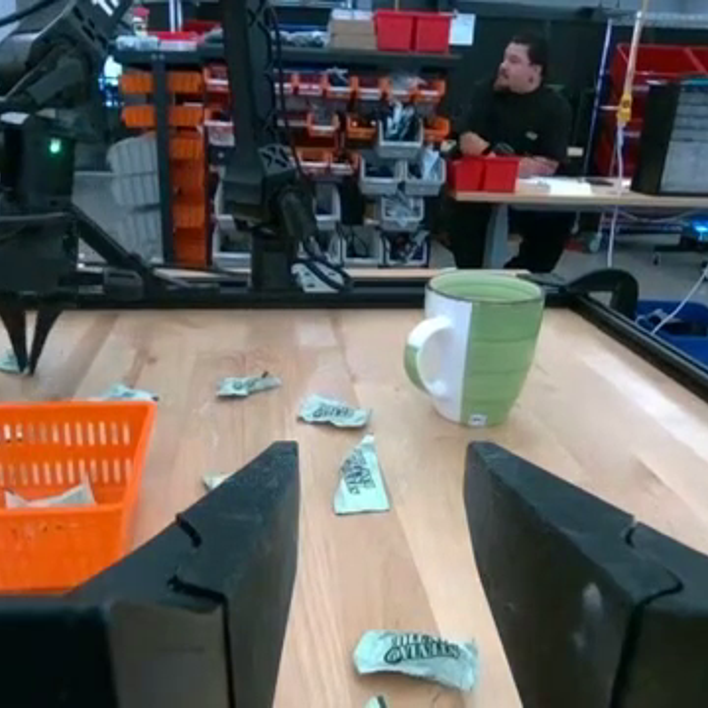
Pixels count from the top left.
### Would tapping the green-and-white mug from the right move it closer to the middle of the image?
yes

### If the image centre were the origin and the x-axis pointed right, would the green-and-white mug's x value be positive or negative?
positive

